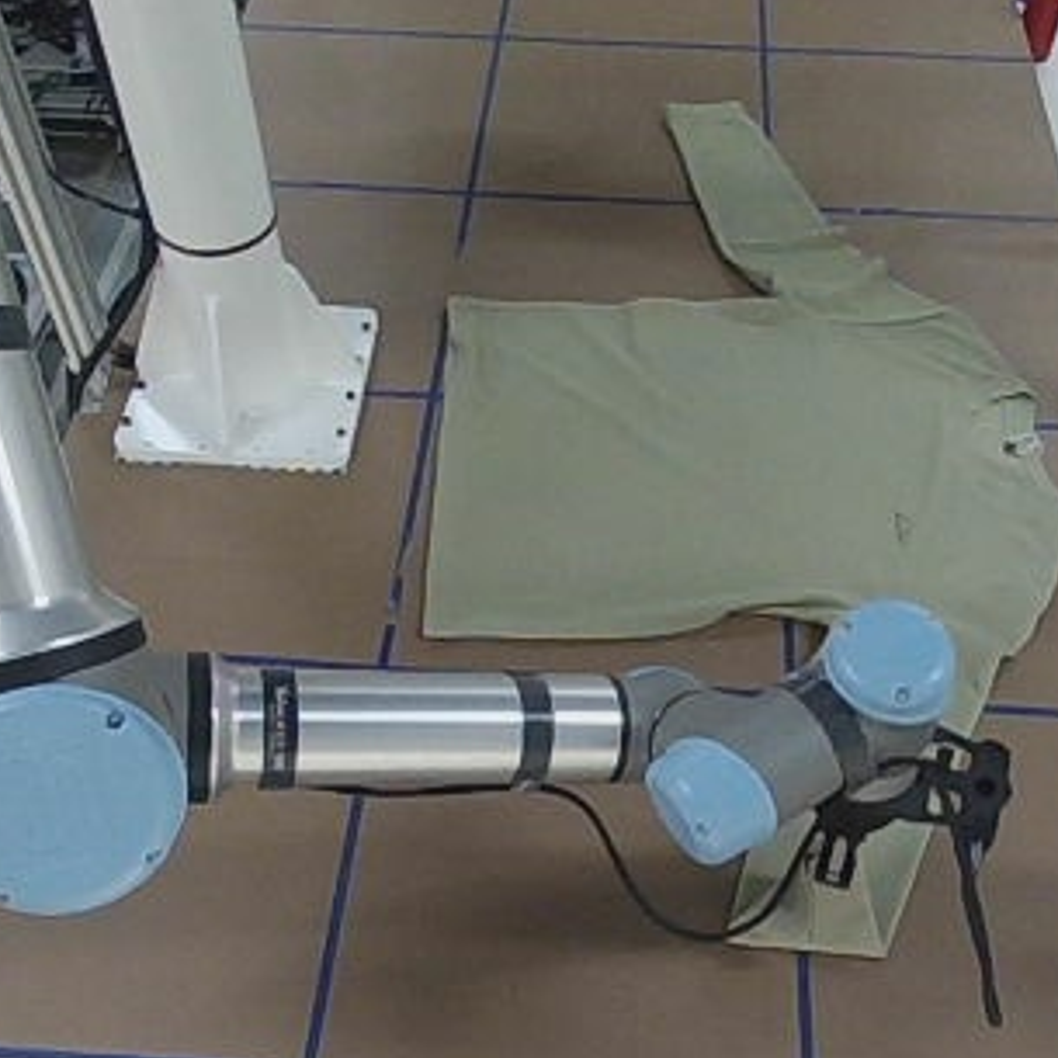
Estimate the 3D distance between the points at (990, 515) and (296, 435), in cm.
75.9
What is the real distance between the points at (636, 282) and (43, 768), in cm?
121.6
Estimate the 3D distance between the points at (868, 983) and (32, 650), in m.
0.73
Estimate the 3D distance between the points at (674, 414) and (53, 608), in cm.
97.6
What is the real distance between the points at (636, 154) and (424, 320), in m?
0.46
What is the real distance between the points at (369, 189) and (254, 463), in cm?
53.2
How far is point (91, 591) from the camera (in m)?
0.62
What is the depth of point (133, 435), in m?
1.42
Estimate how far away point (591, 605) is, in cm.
129.6
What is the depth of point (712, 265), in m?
1.63
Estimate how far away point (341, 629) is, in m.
1.28
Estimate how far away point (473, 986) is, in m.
1.06
